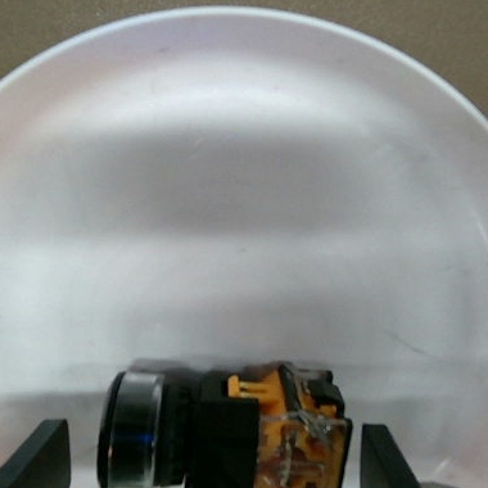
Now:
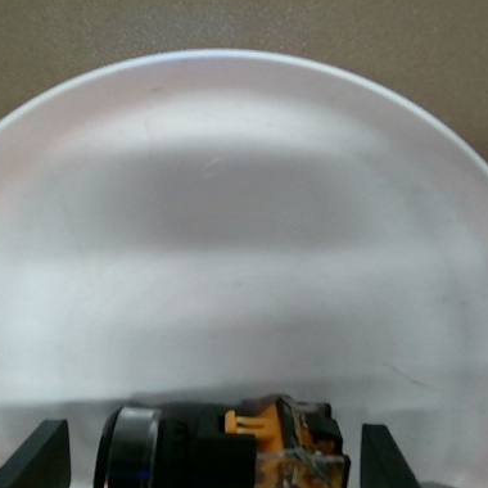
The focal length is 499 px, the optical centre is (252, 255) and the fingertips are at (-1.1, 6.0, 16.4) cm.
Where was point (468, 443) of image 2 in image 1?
[465, 412]
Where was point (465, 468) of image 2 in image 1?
[462, 435]
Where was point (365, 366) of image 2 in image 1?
[366, 336]
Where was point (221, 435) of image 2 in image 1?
[225, 399]
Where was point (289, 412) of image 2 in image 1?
[291, 378]
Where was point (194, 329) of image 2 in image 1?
[198, 302]
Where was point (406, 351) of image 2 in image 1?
[407, 321]
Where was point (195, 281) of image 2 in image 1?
[200, 252]
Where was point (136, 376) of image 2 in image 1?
[142, 348]
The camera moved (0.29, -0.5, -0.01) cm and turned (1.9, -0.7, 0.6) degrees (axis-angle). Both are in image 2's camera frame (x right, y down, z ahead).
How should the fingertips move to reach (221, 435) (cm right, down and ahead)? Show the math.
Same point in image 1: (225, 399)
Lens distortion: small
Without the rotation = (225, 399) rotated by (-1.9, 0.7, -0.6) degrees = (232, 417)
Disparity in y = 417 - 435 = -18 px
Pixels from centre = 417 - 255 = 162 px
Depth = (focal length · move down - pixels from centre · move ahead) / disparity = (499 · (-0.5) - 162 · (-0.01)) / (-18) = (-249.5 - (-1.62)) / (-18) = -247.88 / (-18) = 13.8 cm
Right of the camera = (x - centre x) · depth / focal length = (221 - 252) · 13.8 / 499 = -0.9 cm
Down from the camera = (y - centre y) · depth / focal length = (435 - 255) · 13.8 / 499 = 5.0 cm
Offset = (right, down, depth) - fingertips = (-0.9, 5.0, 13.8) - (-1.1, 6.0, 16.4) = (0.2, -1.0, -2.6) cm
Would closing now pinch that exact spot? maybe
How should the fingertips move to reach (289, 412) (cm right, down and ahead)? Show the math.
Same point in image 1: (291, 378)
Lens distortion: small
Without the rotation = (291, 378) rotated by (-1.9, 0.7, -0.6) degrees = (299, 395)
Disparity in y = 395 - 412 = -17 px
Pixels from centre = 395 - 255 = 140 px
Depth = (focal length · move down - pixels from centre · move ahead) / disparity = (499 · (-0.5) - 140 · (-0.01)) / (-17) = (-249.5 - (-1.4)) / (-17) = -248.1 / (-17) = 14.6 cm
Right of the camera = (x - centre x) · depth / focal length = (289 - 252) · 14.6 / 499 = 1.1 cm
Down from the camera = (y - centre y) · depth / focal length = (412 - 255) · 14.6 / 499 = 4.6 cm
Offset = (right, down, depth) - fingertips = (1.1, 4.6, 14.6) - (-1.1, 6.0, 16.4) = (2.2, -1.4, -1.8) cm
Would closing now pinch that exact spot? maybe
